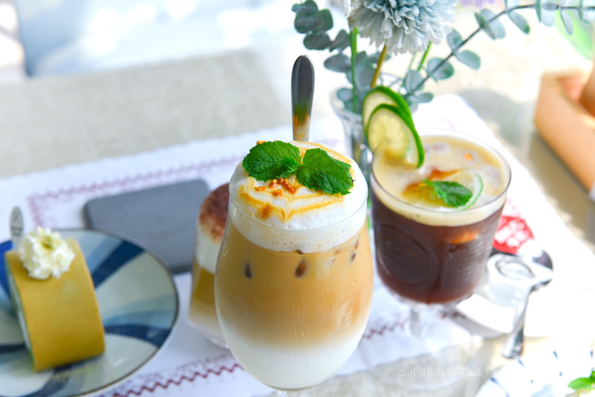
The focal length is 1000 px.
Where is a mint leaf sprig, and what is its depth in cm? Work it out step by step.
Pixel: (301, 167)
Endpoints: (244, 157), (352, 178)
Apparent span = √((352 - 244)² + (178 - 157)²) = 110 px
Physical span ≈ 5.8 cm
Depth = focal length · physical span / apparent span = 1000 · 5.8 / 110 = 52.7 cm
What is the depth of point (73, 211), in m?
0.765
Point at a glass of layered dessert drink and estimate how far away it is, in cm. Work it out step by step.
Pixel: (295, 270)
Endpoints: (286, 390), (304, 143)
Apparent span = √((304 - 286)² + (390 - 143)²) = 248 px
Physical span ≈ 13.3 cm
Depth = focal length · physical span / apparent span = 1000 · 13.3 / 248 = 53.6 cm
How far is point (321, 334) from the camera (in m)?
0.546
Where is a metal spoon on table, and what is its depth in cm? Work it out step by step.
Pixel: (518, 327)
Endpoints: (508, 357), (546, 254)
Apparent span = √((546 - 508)² + (357 - 254)²) = 110 px
Physical span ≈ 7.1 cm
Depth = focal length · physical span / apparent span = 1000 · 7.1 / 110 = 64.5 cm
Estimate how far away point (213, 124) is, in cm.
87.6
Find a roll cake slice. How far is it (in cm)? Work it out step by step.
Pixel: (57, 312)
Endpoints: (15, 250), (77, 360)
Apparent span = √((77 - 15)² + (360 - 250)²) = 126 px
Physical span ≈ 7.9 cm
Depth = focal length · physical span / apparent span = 1000 · 7.9 / 126 = 62.7 cm
